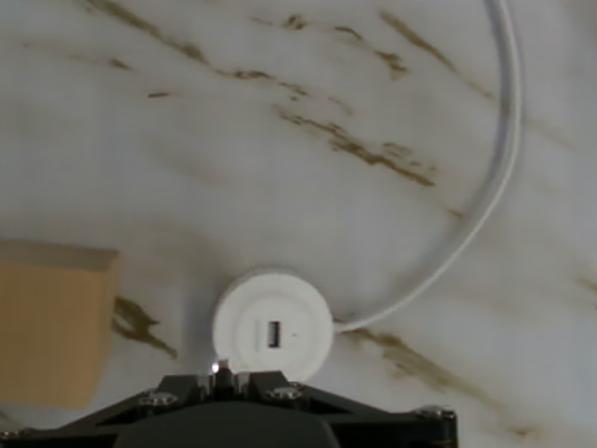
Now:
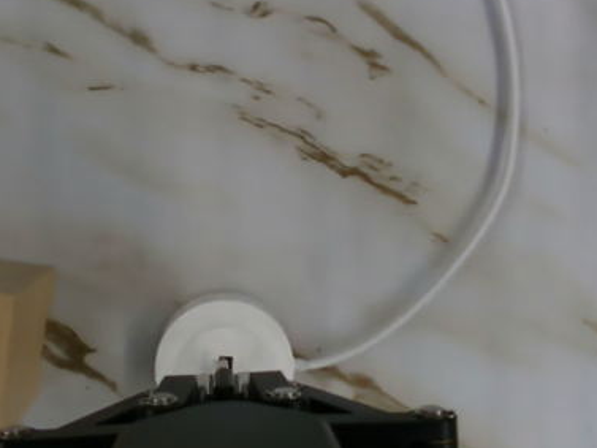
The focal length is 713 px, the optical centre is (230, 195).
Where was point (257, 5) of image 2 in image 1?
[293, 19]
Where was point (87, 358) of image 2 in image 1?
[151, 329]
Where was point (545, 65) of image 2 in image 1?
[541, 62]
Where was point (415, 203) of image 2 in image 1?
[433, 184]
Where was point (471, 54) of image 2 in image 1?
[477, 55]
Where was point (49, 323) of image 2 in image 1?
[118, 300]
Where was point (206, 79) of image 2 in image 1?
[250, 84]
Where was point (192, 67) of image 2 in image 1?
[238, 74]
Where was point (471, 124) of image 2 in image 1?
[478, 115]
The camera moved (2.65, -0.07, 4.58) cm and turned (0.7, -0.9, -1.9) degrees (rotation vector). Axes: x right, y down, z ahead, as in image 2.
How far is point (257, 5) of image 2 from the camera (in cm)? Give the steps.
Same point in image 1: (293, 19)
Lens distortion: small
Corrected for the turn = (293, 19) rotated by (-0.7, 0.9, 1.9) degrees = (310, 30)
Parallax in x = 310 − 257 = 53 px
Pixels from centre = 310 − 230 = 80 px
Depth = (focal length × move right − pixels from centre × move ahead) ÷ parallax = (713 × 2.65 − 80 × 4.58) ÷ 53 = (1889.45 − 366.4) ÷ 53 = 1523.05 ÷ 53 = 28.7 cm
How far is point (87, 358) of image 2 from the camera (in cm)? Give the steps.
Same point in image 1: (151, 329)
Lens distortion: small
Corrected for the turn = (151, 329) rotated by (-0.7, 0.9, 1.9) degrees = (158, 335)
Parallax in x = 158 − 87 = 71 px
Pixels from centre = 158 − 230 = -72 px
Depth = (focal length × move right − pixels from centre × move ahead) ÷ parallax = (713 × 2.65 − (-72) × 4.58) ÷ 71 = (1889.45 − (-329.76)) ÷ 71 = 2219.21 ÷ 71 = 31.3 cm
